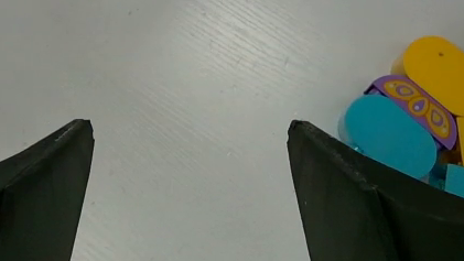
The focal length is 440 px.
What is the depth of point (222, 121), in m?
0.33
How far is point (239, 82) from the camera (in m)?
0.34
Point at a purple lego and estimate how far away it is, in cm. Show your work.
Pixel: (401, 89)
Edges: (378, 79), (456, 134)
Span in pixels = sqrt((456 - 378)^2 + (134 - 79)^2) = 95 px
True span ≈ 5.8 cm
Distance = focal length * true span / span in pixels = 440 * 5.8 / 95 = 26.9 cm
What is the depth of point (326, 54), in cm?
33.3
